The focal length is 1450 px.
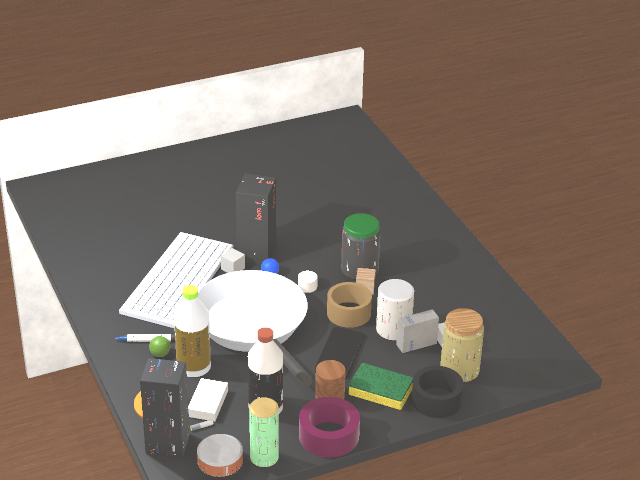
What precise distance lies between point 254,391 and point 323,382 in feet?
0.447

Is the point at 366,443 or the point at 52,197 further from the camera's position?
the point at 52,197

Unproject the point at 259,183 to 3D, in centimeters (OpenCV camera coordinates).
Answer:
(-13.1, -12.2, 311.8)

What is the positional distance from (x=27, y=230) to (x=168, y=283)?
41.1 centimetres

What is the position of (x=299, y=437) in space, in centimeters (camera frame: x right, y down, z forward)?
(-3.9, 37.6, 275.1)

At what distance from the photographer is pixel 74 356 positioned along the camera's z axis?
3831 millimetres

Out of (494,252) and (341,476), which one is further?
(494,252)

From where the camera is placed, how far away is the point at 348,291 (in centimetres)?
307.6

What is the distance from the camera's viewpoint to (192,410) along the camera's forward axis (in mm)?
2786

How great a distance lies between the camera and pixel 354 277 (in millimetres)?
3147

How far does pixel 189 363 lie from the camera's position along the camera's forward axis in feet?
9.421

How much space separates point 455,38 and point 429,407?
109.66 inches

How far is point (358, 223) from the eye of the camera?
3108mm

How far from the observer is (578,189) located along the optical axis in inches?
179.70

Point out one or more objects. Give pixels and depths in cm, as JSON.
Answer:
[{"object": "pan", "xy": [255, 309], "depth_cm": 306.2}, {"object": "marker", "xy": [144, 337], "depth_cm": 296.8}]

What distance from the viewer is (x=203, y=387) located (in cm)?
283.6

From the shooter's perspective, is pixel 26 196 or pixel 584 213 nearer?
pixel 26 196

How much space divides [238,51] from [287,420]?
8.756 ft
